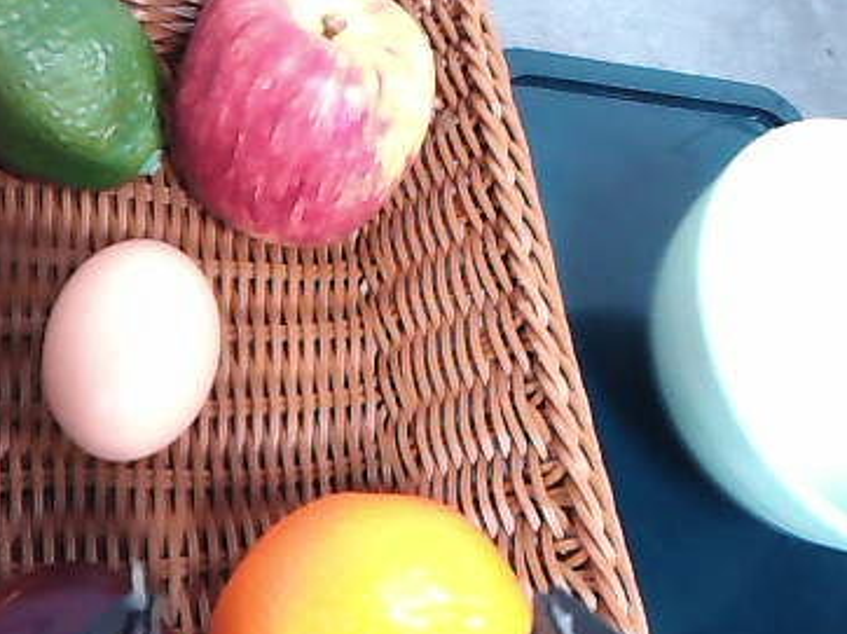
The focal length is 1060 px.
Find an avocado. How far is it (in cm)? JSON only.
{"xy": [5, 31], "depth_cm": 26.3}
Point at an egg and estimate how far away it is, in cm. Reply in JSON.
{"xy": [134, 321], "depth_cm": 25.8}
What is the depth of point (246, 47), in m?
0.270
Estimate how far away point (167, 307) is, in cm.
26.3
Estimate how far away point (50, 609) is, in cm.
21.1
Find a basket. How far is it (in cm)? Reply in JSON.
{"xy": [396, 359], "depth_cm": 32.3}
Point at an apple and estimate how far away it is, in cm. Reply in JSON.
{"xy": [307, 71], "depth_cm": 26.9}
